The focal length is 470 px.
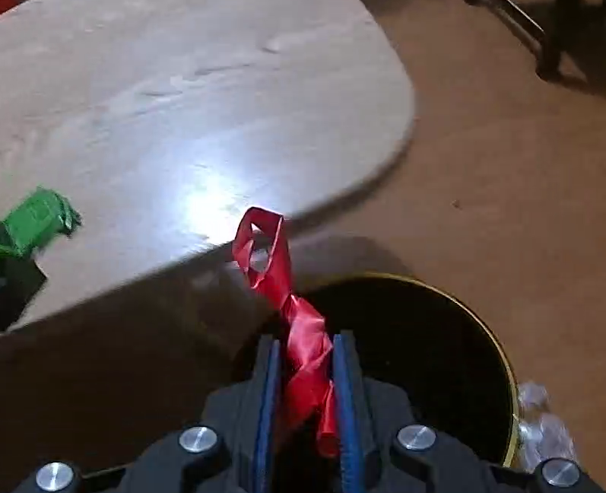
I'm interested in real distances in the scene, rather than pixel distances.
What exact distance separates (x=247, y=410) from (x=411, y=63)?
1036 millimetres

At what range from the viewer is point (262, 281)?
14.0cm

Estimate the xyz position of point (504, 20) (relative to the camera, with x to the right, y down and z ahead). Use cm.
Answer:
(54.2, -60.6, 105.9)

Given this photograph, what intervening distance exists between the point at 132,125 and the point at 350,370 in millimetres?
243

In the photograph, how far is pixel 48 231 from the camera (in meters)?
0.147

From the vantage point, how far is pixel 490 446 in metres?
0.338

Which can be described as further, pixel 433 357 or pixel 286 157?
pixel 433 357

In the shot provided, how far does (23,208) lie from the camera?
6.07 inches

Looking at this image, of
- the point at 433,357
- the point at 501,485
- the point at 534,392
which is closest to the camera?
the point at 501,485

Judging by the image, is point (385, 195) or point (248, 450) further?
point (385, 195)

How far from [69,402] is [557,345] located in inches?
29.14

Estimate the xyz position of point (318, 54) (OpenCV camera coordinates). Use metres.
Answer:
(0.010, -0.130, 0.297)

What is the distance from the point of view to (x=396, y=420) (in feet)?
0.277

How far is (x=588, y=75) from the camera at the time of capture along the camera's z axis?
89.6 centimetres

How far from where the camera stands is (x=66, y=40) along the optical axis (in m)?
0.385

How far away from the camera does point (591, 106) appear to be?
0.838m

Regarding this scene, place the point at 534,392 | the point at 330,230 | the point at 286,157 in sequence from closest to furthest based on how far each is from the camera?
the point at 286,157 < the point at 534,392 < the point at 330,230

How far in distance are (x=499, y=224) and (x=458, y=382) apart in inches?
14.75

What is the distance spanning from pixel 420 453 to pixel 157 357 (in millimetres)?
653

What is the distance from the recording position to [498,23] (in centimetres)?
105.2

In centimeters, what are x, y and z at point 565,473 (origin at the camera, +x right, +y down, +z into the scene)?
(4.4, 3.9, 6.3)

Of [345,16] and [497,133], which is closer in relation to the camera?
[345,16]

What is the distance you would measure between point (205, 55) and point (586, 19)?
952mm
